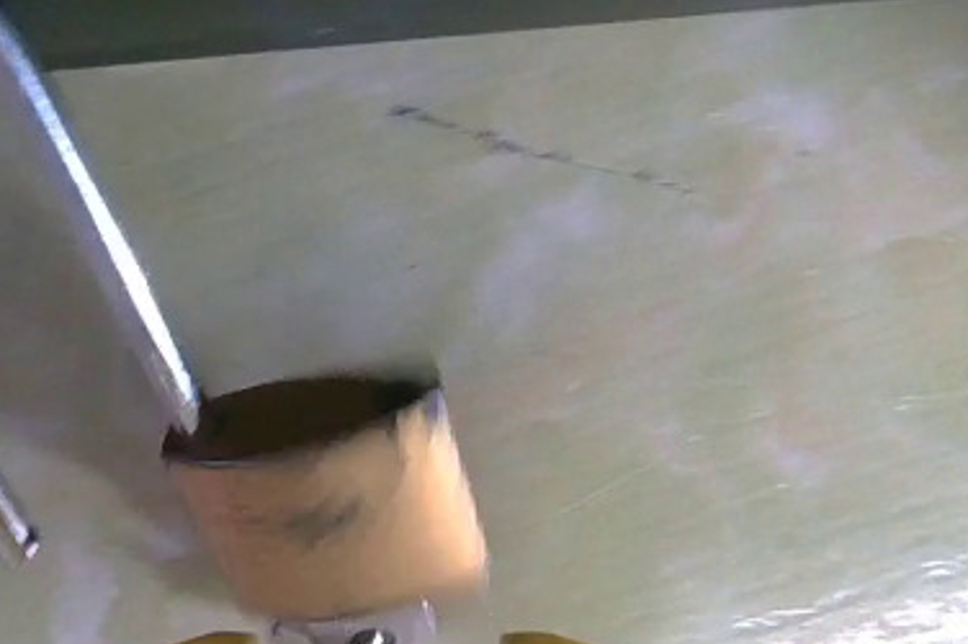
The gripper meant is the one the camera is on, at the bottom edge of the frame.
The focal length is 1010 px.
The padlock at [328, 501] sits 1.6 cm from the gripper's fingertips.
